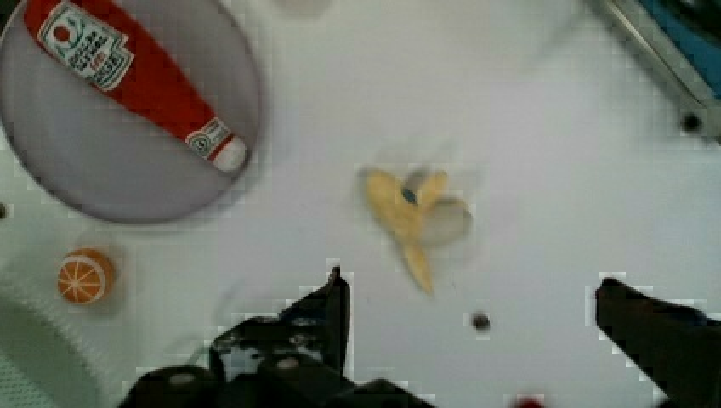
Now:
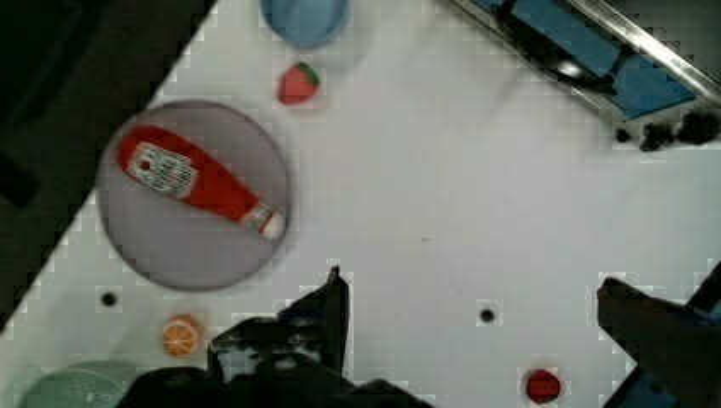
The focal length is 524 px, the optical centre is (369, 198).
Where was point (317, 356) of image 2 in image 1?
on the gripper
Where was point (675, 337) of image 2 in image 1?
on the gripper
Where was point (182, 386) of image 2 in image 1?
on the gripper
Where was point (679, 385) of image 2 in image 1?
on the gripper
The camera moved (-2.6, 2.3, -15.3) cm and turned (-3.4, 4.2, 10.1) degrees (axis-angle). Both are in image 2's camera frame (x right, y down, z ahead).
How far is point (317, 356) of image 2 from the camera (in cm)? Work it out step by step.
Same point in image 1: it moves with the camera, so can't triangulate
Estimated depth: about 10.9 cm
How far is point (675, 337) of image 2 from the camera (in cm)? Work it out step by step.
Same point in image 1: it moves with the camera, so can't triangulate
Estimated depth: about 12.9 cm
